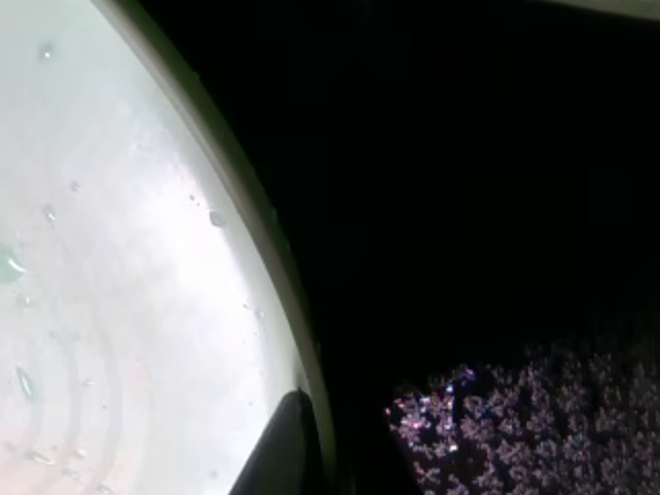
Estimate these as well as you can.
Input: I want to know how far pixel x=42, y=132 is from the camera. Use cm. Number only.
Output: 8.9
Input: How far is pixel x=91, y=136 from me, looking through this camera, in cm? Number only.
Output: 8.8
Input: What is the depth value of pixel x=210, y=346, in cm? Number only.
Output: 9.8
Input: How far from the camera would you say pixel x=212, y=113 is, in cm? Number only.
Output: 8.6
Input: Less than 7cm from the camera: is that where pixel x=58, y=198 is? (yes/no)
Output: no
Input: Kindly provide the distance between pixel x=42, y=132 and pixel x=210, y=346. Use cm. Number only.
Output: 3.8
